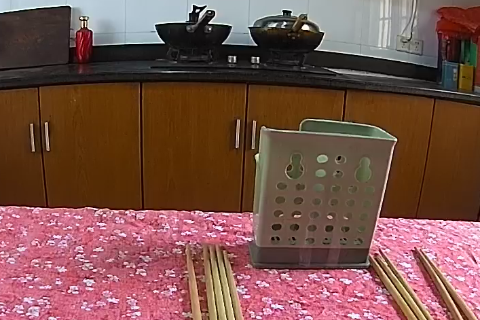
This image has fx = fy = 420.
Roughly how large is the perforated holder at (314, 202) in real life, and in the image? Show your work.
Real size: about 15.0 cm
Edges: (316, 268), (328, 120)
Apparent size = sqrt((328 - 316)^2 + (268 - 120)^2) = 148 px
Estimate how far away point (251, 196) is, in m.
1.544
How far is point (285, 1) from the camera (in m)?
1.757
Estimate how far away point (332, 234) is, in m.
0.397
